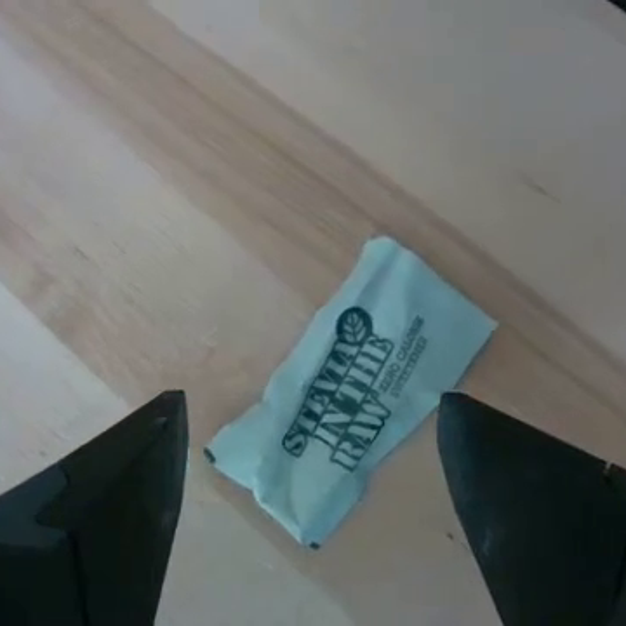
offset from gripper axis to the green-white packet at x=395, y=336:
Right 2 cm and up 1 cm
